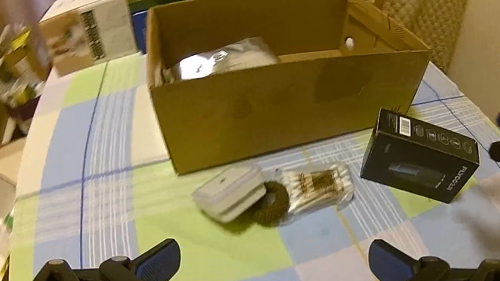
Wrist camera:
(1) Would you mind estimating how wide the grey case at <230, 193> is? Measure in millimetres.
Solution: about 69 millimetres
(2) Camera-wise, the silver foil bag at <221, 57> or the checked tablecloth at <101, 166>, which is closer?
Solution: the checked tablecloth
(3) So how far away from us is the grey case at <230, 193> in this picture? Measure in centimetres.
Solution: about 25.8 centimetres
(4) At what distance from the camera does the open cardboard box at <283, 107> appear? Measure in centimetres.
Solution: about 30.3 centimetres
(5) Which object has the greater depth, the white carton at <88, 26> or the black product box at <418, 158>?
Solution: the white carton
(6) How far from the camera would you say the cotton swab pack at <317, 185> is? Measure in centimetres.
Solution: about 30.9 centimetres
